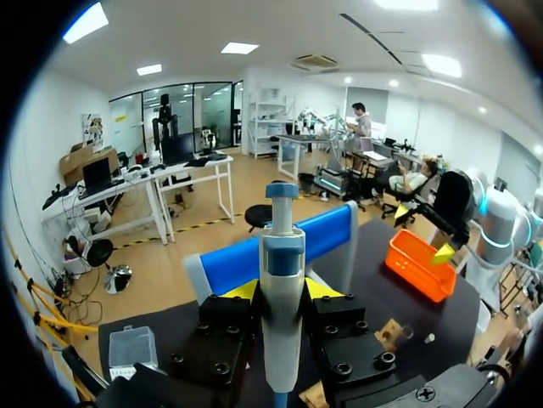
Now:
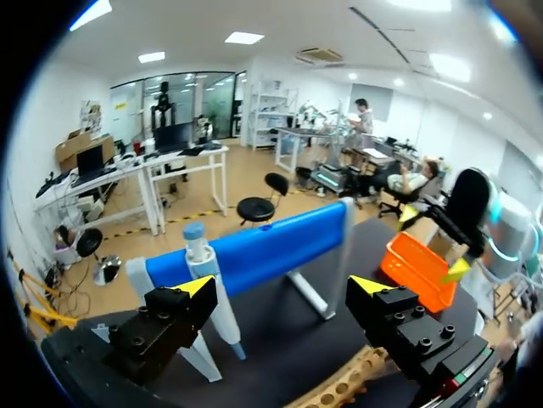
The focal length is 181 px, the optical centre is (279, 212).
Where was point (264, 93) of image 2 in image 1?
[262, 102]
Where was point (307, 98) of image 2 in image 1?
[305, 104]
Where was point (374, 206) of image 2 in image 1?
[377, 208]
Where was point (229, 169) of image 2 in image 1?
[233, 178]
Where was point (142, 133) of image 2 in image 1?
[144, 145]
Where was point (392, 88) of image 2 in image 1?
[387, 90]
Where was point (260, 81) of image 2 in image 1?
[257, 89]
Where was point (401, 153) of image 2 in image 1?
[401, 153]
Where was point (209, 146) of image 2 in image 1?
[214, 157]
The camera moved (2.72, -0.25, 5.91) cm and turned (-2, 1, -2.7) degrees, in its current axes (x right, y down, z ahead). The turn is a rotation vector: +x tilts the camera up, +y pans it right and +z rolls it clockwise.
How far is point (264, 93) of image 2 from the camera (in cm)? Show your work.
In image 1: (262, 102)
Lens distortion: too large to triangulate
Depth by eye: about 368.0 cm
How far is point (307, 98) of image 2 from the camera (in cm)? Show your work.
In image 1: (305, 104)
Lens distortion: too large to triangulate
Depth by eye: about 450.0 cm
